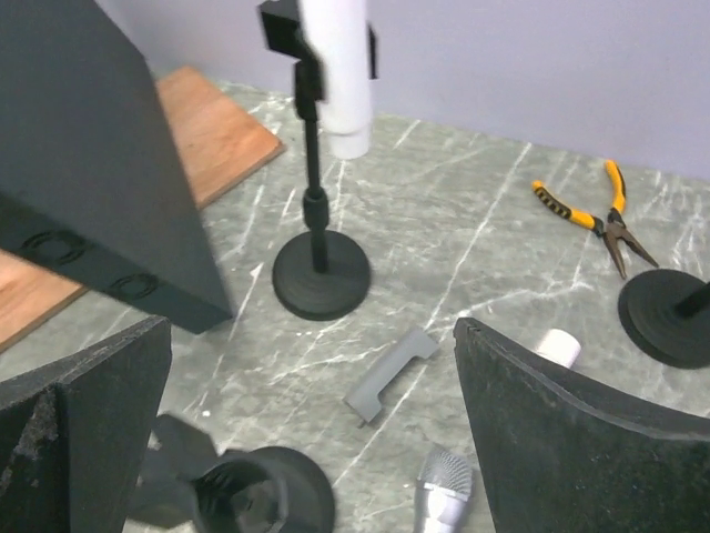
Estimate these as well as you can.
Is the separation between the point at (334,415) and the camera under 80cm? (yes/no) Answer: Yes
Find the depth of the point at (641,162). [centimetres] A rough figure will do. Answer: 63
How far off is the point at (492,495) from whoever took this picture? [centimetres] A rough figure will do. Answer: 12
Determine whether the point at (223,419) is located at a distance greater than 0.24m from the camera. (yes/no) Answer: Yes
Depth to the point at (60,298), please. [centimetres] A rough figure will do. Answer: 51
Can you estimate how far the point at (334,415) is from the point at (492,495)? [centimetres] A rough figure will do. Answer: 37
